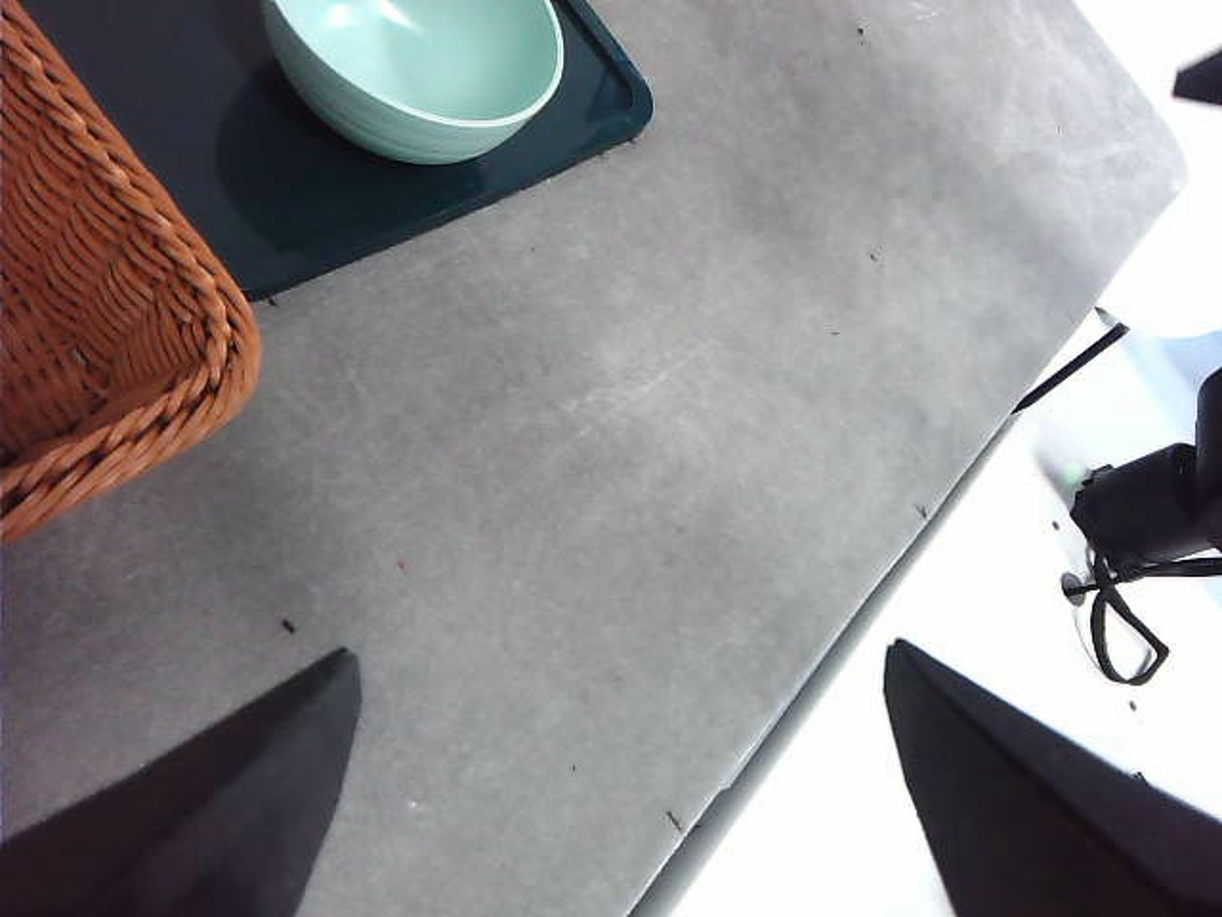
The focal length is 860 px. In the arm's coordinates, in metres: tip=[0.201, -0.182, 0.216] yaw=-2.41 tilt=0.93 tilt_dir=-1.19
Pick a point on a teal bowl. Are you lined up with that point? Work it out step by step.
Teal bowl: pixel (426, 81)
Going straight down, the gripper lands at: (370, 815)
Error right in the picture ≈ -0.022 m, after correcting for the viewing angle (in raw pixels, the point is right of the landing spot)
Error up in the picture ≈ 0.306 m
Picture right, in the arm's axes = (cos(yaw), sin(yaw)) = (cos(-2.41), sin(-2.41)) = (-0.744, -0.668)
Picture up, in the arm's axes = (-sin(yaw), cos(yaw)) = (0.668, -0.744)
Move = error right · picture right + error up · picture up = -0.022 · (-0.744, -0.668) + 0.306 · (0.668, -0.744) = (0.221, -0.213) m
New position = tip + move = (0.201, -0.182) + (0.221, -0.213) = (0.422, -0.395) m
Distance to move = √(0.221² + (-0.213)²) = 0.307 m
Lined up (within 0.02 m)? 0.307 ≥ 0.02, so no
